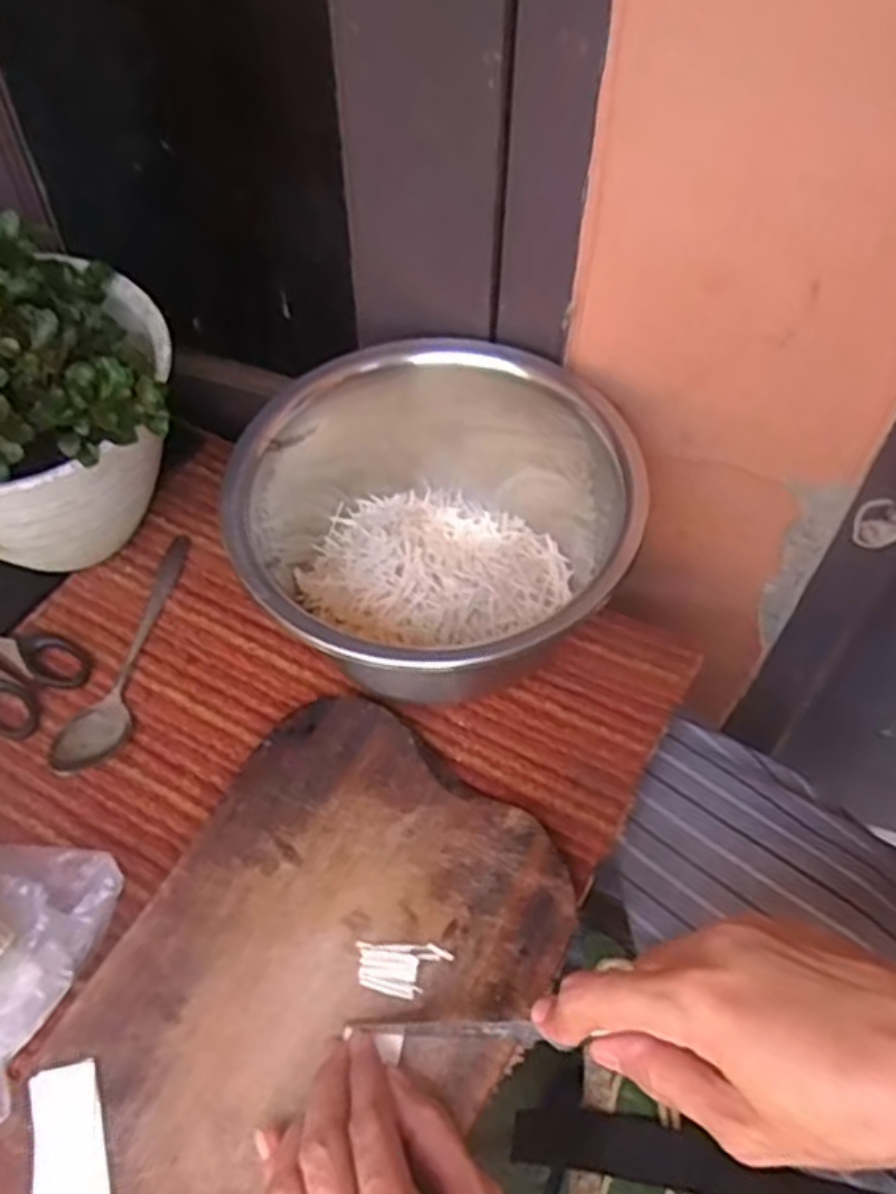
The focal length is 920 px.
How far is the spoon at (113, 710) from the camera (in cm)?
53.9
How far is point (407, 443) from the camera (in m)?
0.468
